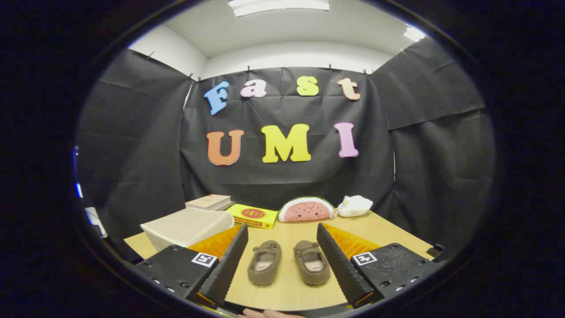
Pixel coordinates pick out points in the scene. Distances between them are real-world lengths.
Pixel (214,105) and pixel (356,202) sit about 147.4 cm from each other.
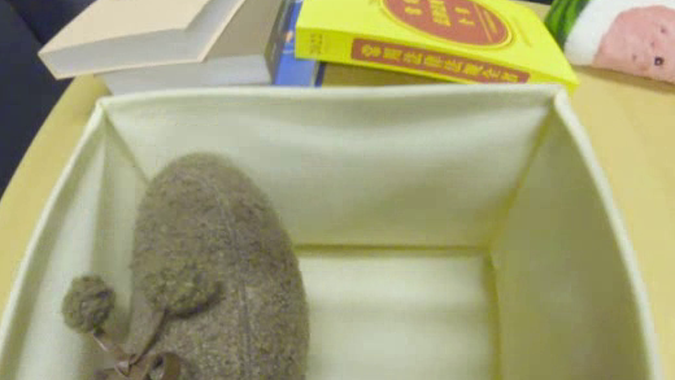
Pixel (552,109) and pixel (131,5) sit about 37.3 cm from each other.
